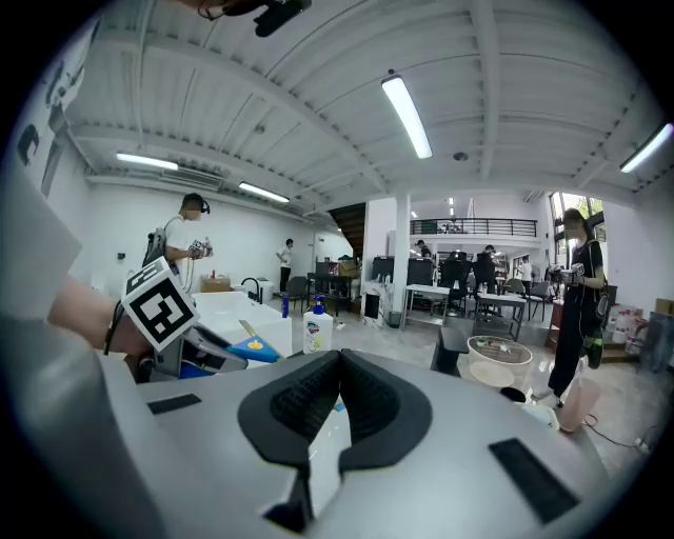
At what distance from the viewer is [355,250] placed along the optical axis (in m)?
5.896

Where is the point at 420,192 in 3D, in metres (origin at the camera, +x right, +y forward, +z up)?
(1.723, 2.992, 1.679)

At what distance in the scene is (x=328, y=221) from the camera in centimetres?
558.4

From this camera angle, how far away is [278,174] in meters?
3.140

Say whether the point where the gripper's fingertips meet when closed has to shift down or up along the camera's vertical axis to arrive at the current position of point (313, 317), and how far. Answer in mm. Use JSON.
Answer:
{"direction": "down", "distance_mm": 85}

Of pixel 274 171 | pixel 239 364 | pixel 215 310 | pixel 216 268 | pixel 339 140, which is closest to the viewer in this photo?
pixel 239 364

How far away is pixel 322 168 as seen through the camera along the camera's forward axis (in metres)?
2.958

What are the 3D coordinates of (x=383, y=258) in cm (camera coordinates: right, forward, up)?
(101.6, 360.2, 28.4)

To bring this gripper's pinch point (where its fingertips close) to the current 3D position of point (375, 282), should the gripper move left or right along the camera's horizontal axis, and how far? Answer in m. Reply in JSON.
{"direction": "right", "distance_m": 0.710}

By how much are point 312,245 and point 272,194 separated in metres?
3.047

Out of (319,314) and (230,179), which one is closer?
(319,314)

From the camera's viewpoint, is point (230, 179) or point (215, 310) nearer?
point (215, 310)

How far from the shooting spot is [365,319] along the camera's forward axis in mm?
3109

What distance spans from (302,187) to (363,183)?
4.954 ft

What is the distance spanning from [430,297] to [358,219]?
3129 mm

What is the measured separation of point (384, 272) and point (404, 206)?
4.921 feet

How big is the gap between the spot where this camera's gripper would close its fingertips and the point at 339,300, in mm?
3962

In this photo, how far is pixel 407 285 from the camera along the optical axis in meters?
3.231

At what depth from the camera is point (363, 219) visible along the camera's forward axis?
4.663 m

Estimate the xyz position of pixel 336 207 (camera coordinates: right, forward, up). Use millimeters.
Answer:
(-96, 4412, 1811)

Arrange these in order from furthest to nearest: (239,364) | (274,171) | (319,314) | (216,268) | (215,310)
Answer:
(216,268) > (274,171) > (215,310) > (319,314) > (239,364)

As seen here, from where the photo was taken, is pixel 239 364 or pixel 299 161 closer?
pixel 239 364

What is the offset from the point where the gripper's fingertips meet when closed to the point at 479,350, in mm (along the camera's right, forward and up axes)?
(1275, 975, -667)

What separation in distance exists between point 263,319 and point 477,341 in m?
2.110

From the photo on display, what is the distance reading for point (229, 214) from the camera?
391.6cm

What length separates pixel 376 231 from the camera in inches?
165.98

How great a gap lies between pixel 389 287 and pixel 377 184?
2.133 metres
